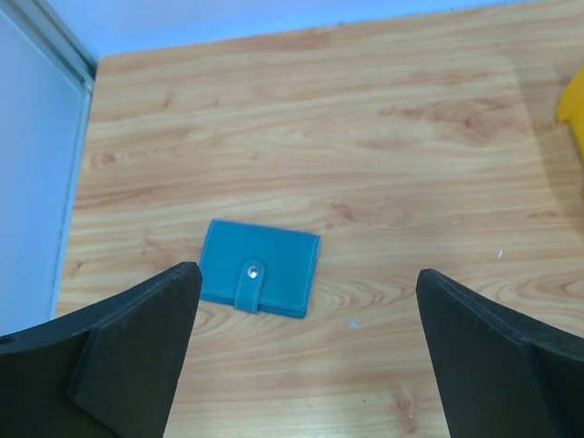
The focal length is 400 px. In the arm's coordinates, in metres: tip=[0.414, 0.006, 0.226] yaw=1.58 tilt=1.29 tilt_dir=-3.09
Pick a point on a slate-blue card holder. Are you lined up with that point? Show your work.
Slate-blue card holder: pixel (257, 259)
Going straight down, the gripper lands at: (335, 341)
Gap right in the picture ≈ -0.066 m
Gap up in the picture ≈ 0.068 m
Picture right, in the arm's axes = (cos(yaw), sin(yaw)) = (cos(1.58), sin(1.58)) = (-0.009, 1.000)
Picture up, in the arm's axes = (-sin(yaw), cos(yaw)) = (-1.000, -0.009)
Move = gap right × picture right + gap up × picture up = -0.066 × (-0.009, 1.000) + 0.068 × (-1.000, -0.009) = (-0.067, -0.067) m
Target = tip + move = (0.414, 0.006) + (-0.067, -0.067) = (0.347, -0.061) m
Length of the move = √((-0.067)² + (-0.067)²) = 0.095 m
Lined up (within 0.02 m)? 0.095 ≥ 0.02, so no
